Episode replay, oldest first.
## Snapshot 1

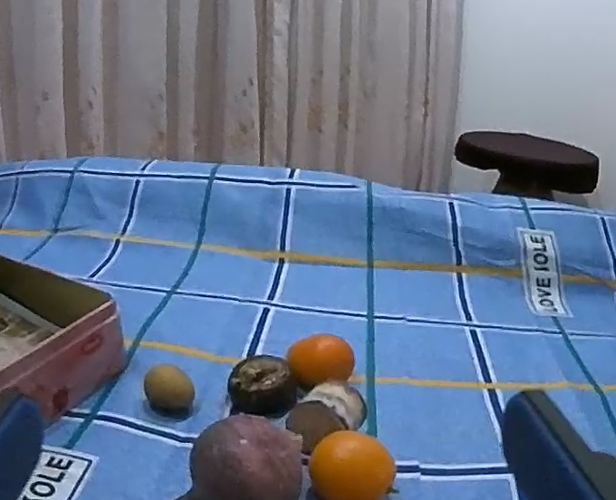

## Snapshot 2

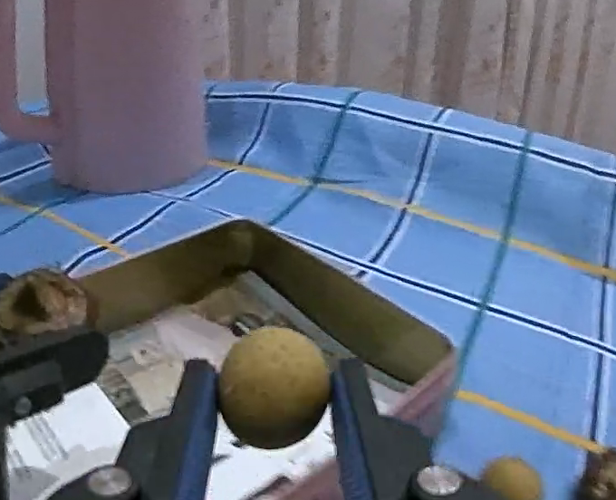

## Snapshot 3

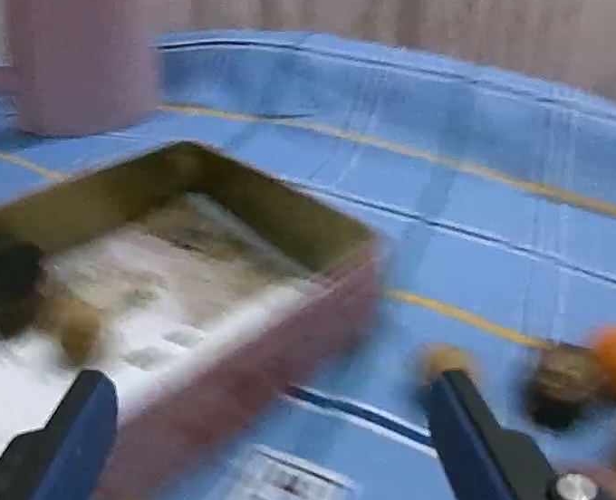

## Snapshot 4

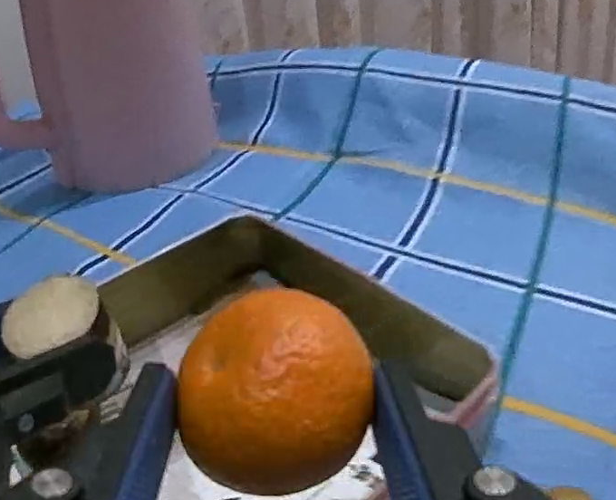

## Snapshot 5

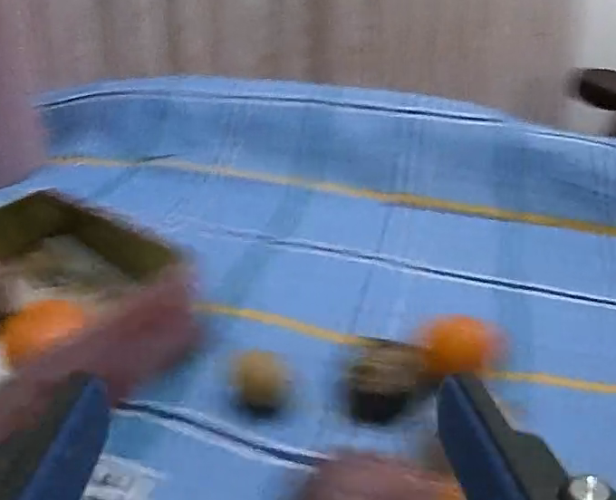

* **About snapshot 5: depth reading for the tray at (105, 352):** 21.6 cm
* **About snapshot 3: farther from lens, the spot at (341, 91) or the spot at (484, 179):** the spot at (341, 91)
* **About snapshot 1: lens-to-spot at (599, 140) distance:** 228.9 cm
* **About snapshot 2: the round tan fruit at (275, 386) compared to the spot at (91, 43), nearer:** the round tan fruit at (275, 386)
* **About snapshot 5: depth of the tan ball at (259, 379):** 22.5 cm
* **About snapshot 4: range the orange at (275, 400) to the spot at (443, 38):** 131.4 cm
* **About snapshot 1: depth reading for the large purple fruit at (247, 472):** 20.5 cm
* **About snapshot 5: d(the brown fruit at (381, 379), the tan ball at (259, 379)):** 5.1 cm
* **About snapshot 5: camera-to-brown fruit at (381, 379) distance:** 22.5 cm
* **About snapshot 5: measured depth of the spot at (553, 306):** 29.6 cm
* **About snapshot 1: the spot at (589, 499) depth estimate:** 7.6 cm
